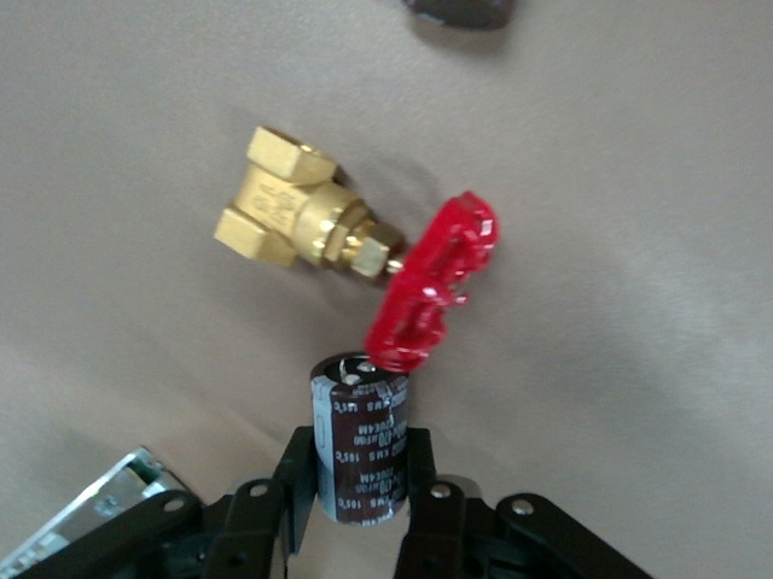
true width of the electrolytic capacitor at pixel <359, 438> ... 28 millimetres
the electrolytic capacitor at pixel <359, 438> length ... 53 millimetres
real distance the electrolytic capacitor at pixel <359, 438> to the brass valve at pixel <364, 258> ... 53 millimetres
